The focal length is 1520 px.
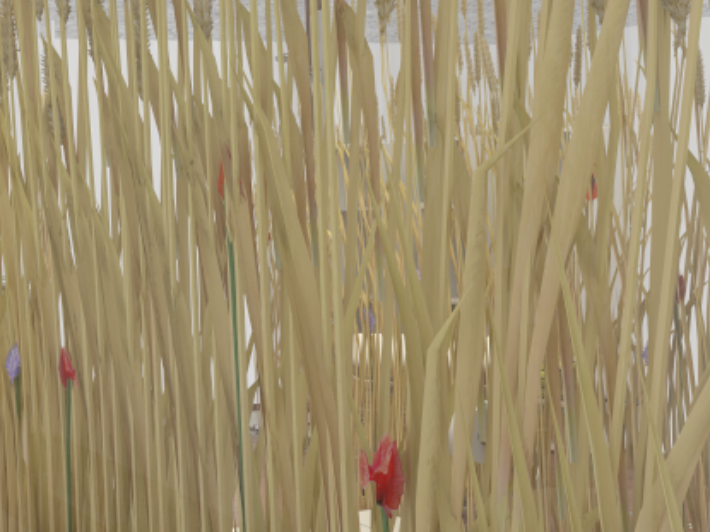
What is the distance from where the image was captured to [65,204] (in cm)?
159

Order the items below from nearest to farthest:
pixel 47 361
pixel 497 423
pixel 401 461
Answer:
pixel 497 423 → pixel 401 461 → pixel 47 361

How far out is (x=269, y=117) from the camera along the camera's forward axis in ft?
3.58

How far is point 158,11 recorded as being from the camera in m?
1.30

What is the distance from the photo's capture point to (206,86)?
1.20m

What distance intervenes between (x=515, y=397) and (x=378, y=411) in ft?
0.54

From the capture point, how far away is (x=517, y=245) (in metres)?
0.80

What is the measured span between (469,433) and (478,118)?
0.58ft

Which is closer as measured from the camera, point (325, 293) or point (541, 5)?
point (541, 5)

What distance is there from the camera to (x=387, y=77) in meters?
0.92

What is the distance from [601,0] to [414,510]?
0.35 m

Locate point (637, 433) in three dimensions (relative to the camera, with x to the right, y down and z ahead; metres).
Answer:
(0.13, 0.08, 0.72)

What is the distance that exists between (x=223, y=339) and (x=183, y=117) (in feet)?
0.64

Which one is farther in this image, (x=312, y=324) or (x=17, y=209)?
(x=17, y=209)

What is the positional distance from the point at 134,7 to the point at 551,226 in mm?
692

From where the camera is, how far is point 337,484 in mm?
1018

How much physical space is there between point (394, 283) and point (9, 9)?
1002 mm

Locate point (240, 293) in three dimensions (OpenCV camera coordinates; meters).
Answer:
(-0.09, 0.02, 1.16)

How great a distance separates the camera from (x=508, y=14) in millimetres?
797

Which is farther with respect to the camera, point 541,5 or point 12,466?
point 12,466

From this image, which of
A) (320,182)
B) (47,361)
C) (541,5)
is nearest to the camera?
(541,5)

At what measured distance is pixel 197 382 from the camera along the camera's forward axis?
125 centimetres

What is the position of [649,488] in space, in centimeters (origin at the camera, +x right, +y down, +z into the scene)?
(14, 10, 71)
